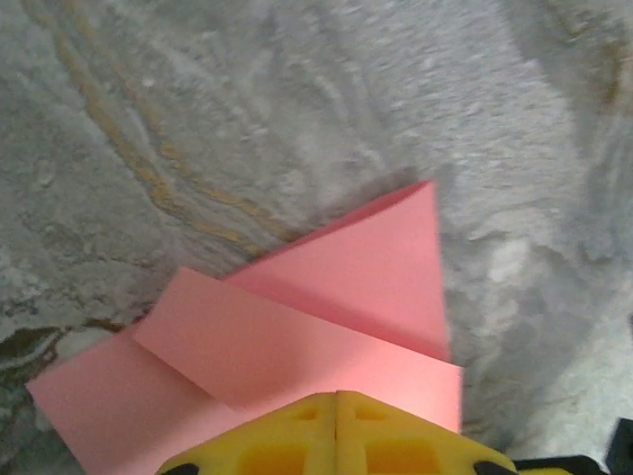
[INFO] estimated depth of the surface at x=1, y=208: 67 millimetres
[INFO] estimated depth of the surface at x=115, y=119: 74 millimetres
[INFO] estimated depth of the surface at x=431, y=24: 109 millimetres
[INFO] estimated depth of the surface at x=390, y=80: 106 millimetres
